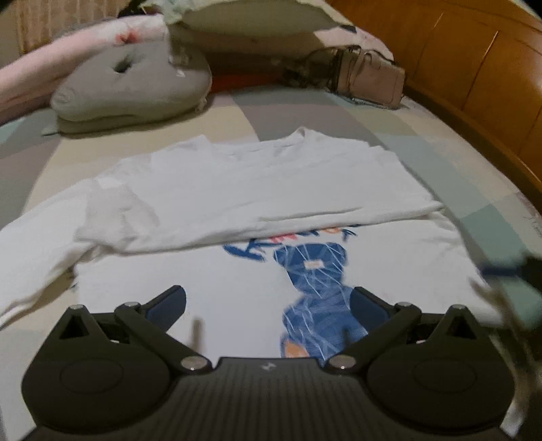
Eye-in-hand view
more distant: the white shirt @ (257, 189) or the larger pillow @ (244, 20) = larger pillow
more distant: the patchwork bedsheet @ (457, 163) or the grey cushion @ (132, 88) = patchwork bedsheet
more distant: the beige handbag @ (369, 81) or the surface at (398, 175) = beige handbag @ (369, 81)
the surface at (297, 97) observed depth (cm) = 51.0
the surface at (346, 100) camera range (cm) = 55.6
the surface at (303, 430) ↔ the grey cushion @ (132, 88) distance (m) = 0.446
